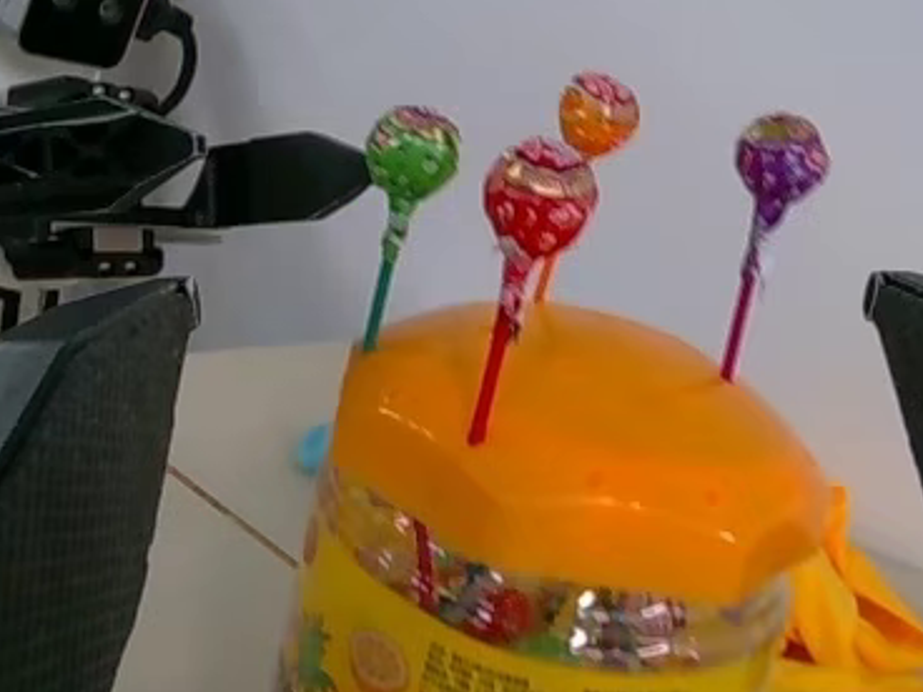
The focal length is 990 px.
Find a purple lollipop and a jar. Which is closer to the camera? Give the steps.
Purple lollipop: pixel (781, 154), depth ≈ 26.0 cm
Jar: pixel (535, 630), depth ≈ 22.7 cm
Compare the depths: 22.7 < 26.0
Closer: jar
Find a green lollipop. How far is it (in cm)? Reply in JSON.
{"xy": [412, 151], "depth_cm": 25.9}
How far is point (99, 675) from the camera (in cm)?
7.7
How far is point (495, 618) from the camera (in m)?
0.23
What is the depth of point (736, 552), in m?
0.23
